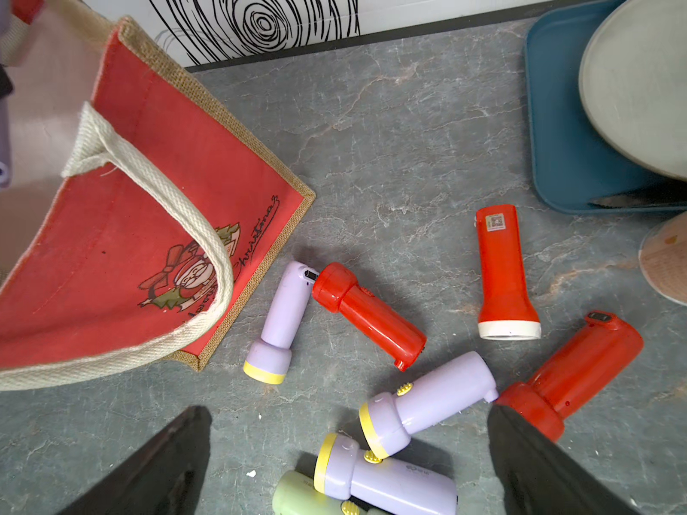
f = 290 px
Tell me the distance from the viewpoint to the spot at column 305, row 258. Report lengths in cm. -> Roughly 35.4 centimeters
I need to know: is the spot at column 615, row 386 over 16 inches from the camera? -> No
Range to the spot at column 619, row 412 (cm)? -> Roughly 23.6 centimeters
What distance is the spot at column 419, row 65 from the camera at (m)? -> Roughly 0.362 meters
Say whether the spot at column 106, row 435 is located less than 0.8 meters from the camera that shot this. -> Yes
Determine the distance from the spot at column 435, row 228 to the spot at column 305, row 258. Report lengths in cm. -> Roughly 15.6 centimeters
